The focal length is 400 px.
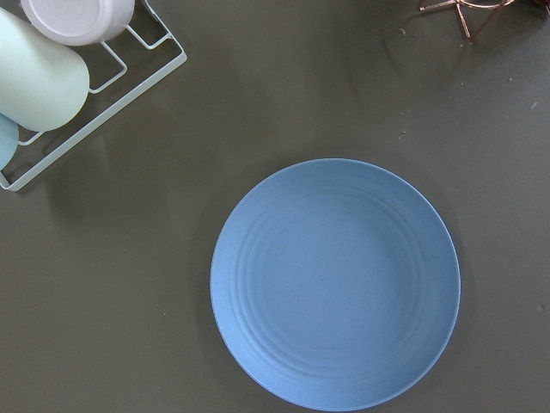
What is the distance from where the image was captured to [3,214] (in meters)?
0.409

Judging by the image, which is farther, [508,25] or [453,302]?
[508,25]

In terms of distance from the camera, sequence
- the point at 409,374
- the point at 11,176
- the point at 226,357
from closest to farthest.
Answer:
the point at 409,374
the point at 226,357
the point at 11,176

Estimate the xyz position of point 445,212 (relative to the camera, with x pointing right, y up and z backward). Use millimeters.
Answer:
(167, -4, -392)

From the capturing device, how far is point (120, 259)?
0.399 m

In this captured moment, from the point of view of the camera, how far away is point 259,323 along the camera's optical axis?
38.2 centimetres

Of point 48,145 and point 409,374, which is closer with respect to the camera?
point 409,374

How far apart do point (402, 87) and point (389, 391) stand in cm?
29.2

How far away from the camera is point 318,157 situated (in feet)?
1.322

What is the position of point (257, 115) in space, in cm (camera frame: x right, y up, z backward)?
(-1.8, 9.5, -41.0)

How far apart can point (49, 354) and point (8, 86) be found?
257 mm

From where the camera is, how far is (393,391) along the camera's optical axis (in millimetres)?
355

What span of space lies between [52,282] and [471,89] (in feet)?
1.520

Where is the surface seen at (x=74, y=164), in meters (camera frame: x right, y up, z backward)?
(-0.207, 0.045, -0.412)

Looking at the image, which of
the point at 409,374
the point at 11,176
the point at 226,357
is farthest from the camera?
the point at 11,176

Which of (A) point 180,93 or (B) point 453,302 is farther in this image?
(A) point 180,93

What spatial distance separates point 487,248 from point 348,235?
13.5cm

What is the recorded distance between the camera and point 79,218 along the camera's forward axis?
0.405 meters

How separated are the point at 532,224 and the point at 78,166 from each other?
45.6 cm

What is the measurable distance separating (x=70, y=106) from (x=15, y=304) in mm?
217

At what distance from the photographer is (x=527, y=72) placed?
402 mm

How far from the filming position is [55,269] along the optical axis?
0.400 meters

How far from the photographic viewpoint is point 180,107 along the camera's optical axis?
414 mm
